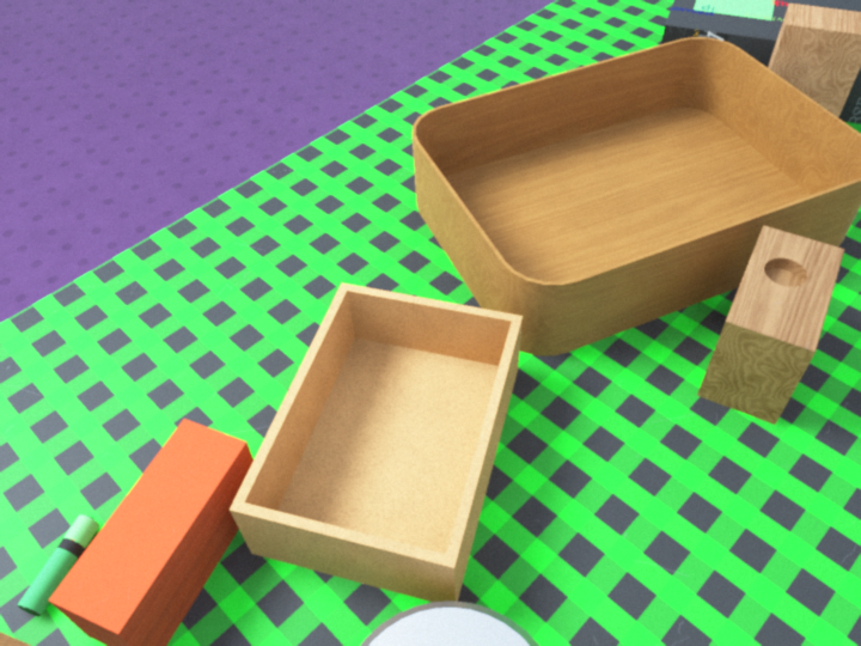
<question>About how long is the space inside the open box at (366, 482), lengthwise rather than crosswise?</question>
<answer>12.4 centimeters</answer>
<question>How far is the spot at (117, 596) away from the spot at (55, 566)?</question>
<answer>6.0 centimeters</answer>
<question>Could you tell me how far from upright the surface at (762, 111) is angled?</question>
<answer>0°</answer>
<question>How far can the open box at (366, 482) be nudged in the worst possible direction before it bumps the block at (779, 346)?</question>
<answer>9.2 centimeters</answer>
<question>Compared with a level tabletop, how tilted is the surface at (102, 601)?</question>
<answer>0°</answer>
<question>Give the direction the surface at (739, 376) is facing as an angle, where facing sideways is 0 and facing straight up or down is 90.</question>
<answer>0°</answer>
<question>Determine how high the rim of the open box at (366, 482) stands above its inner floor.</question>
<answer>3.8 centimeters</answer>
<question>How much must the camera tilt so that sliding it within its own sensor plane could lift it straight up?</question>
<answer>49°</answer>
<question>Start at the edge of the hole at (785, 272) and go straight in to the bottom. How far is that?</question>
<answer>0.7 centimeters</answer>
